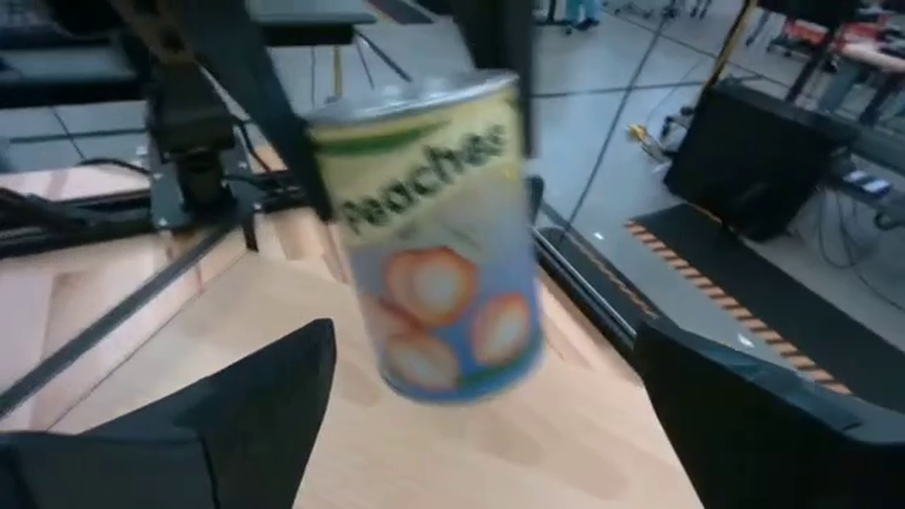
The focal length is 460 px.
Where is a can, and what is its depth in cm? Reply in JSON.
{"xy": [419, 142], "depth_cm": 11.1}
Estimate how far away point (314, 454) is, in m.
0.235
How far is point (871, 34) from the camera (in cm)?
232.9
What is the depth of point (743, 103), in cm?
217.4
